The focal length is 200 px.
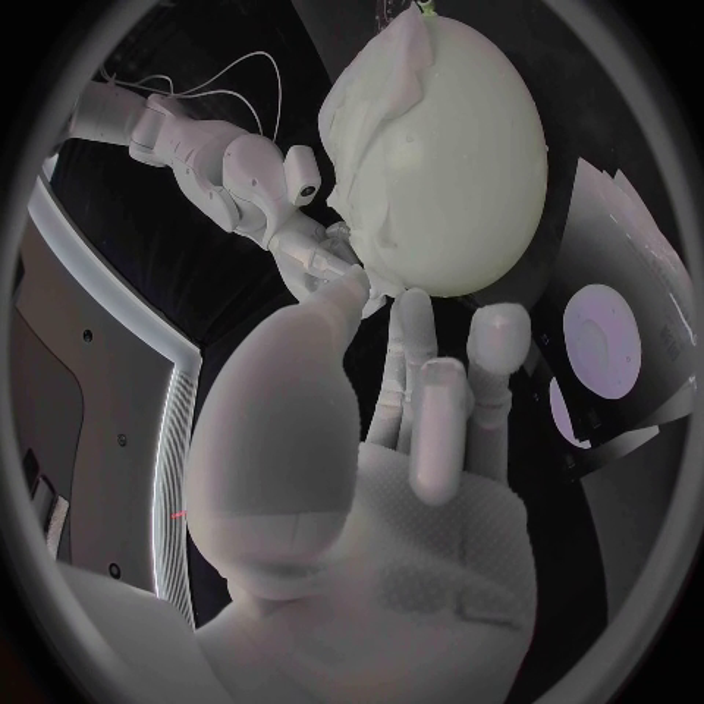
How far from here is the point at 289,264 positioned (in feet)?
0.83

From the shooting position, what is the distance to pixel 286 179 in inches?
8.64

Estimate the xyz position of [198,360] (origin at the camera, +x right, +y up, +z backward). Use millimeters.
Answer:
(-1335, -42, -1422)

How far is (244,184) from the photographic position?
0.20 metres

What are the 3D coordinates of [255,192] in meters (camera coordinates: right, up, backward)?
(-0.127, 0.169, -0.210)

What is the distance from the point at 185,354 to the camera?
1.30m

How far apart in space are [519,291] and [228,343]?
1.79 m

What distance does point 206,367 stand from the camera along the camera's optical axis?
57.98 inches

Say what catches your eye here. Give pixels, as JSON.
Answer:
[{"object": "balloon", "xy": [470, 163]}]

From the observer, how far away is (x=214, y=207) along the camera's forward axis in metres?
0.20

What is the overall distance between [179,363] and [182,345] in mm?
122

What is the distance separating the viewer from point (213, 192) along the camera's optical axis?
0.19 meters

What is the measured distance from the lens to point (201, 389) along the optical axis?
1.39 metres

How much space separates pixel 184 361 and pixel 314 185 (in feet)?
5.63

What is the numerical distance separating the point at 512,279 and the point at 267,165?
0.33 metres
